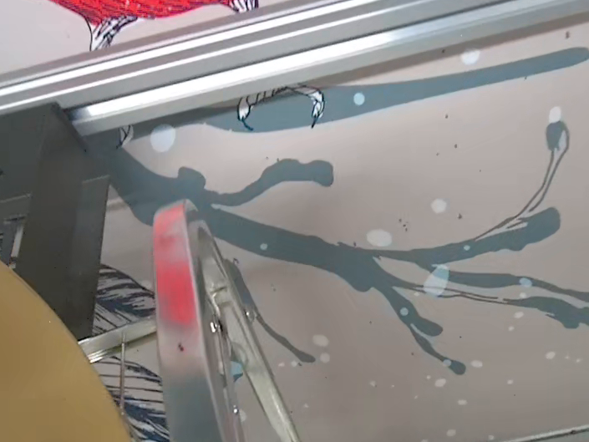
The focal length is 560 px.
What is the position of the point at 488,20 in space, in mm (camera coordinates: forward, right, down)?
(304, 106, -100)

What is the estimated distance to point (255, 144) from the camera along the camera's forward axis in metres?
0.402

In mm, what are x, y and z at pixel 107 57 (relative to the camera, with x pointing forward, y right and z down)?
(338, -102, -84)

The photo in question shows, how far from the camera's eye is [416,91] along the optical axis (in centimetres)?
37.5

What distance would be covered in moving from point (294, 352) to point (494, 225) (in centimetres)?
20.5

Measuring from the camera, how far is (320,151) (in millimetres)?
402

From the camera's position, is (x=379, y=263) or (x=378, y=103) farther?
(x=379, y=263)

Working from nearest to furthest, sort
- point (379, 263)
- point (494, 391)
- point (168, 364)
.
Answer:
point (168, 364), point (379, 263), point (494, 391)

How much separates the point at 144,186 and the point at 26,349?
212mm

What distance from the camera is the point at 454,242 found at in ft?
1.427

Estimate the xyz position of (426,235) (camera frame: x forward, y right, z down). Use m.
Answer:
(0.433, 0.105, 0.012)

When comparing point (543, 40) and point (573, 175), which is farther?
point (573, 175)

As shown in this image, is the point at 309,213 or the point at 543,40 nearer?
the point at 543,40

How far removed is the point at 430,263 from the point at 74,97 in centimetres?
27.4

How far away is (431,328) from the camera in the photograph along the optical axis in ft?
1.585

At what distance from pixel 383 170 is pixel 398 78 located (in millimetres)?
63

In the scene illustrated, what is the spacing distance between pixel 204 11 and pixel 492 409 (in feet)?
1.385

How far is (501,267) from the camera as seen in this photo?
445mm

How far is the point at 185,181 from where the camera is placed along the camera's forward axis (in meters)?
0.419

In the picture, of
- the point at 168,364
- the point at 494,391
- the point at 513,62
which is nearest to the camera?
the point at 168,364

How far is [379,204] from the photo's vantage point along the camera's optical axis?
1.380 ft

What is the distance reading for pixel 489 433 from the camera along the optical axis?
0.549 m

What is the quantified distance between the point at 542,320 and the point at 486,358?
6.2 cm
